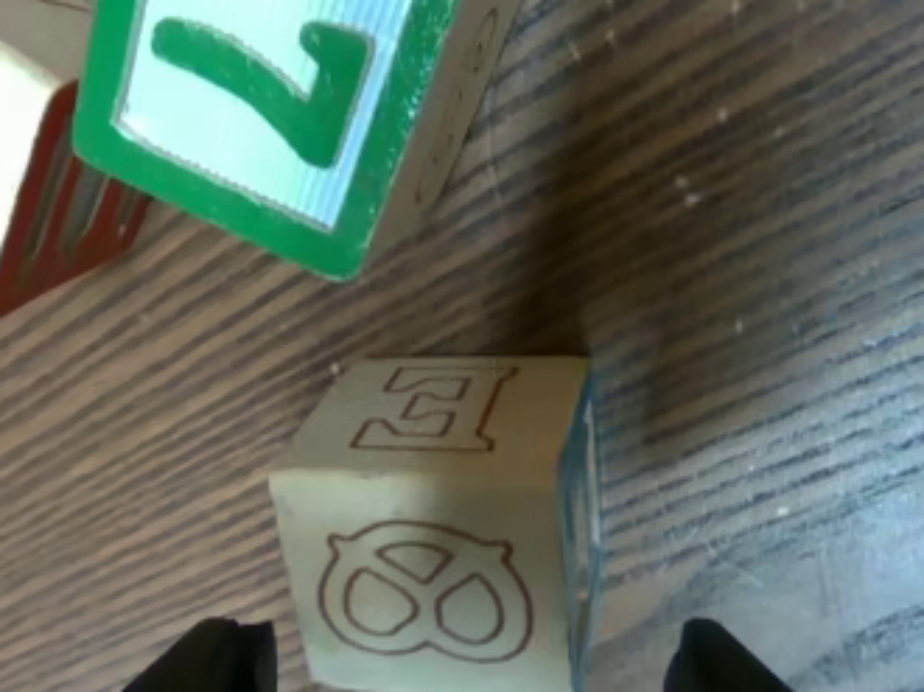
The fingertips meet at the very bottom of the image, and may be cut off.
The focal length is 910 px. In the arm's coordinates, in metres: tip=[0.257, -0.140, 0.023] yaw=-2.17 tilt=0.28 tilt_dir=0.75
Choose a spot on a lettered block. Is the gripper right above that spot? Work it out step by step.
Lettered block: at (438, 469)
Where the gripper would land: (430, 667)
Gap right in the picture ≈ -0.001 m
Gap up in the picture ≈ 0.022 m
Picture right, in the arm's axes = (cos(yaw), sin(yaw)) = (cos(-2.17), sin(-2.17)) = (-0.564, -0.826)
Picture up, in the arm's axes = (-sin(yaw), cos(yaw)) = (0.826, -0.564)
Move = gap right * picture right + gap up * picture up = -0.001 * (-0.564, -0.826) + 0.022 * (0.826, -0.564) = (0.019, -0.012) m
New position = tip + move = (0.257, -0.140) + (0.019, -0.012) = (0.276, -0.152) m
Distance to move = sqrt(0.019^2 + (-0.012)^2) = 0.022 m
Lined up (within 0.02 m)? 0.022 >= 0.02, so no
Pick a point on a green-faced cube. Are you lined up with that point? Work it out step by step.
Green-faced cube: at (306, 1)
Where the gripper would land: (430, 667)
Gap right in the picture ≈ -0.011 m
Gap up in the picture ≈ 0.065 m
Picture right, in the arm's axes = (cos(yaw), sin(yaw)) = (cos(-2.17), sin(-2.17)) = (-0.564, -0.826)
Picture up, in the arm's axes = (-sin(yaw), cos(yaw)) = (0.826, -0.564)
Move = gap right * picture right + gap up * picture up = -0.011 * (-0.564, -0.826) + 0.065 * (0.826, -0.564) = (0.060, -0.028) m
New position = tip + move = (0.257, -0.140) + (0.060, -0.028) = (0.317, -0.168) m
Distance to move = sqrt(0.060^2 + (-0.028)^2) = 0.066 m
Lined up (within 0.02 m)? 0.066 >= 0.02, so no
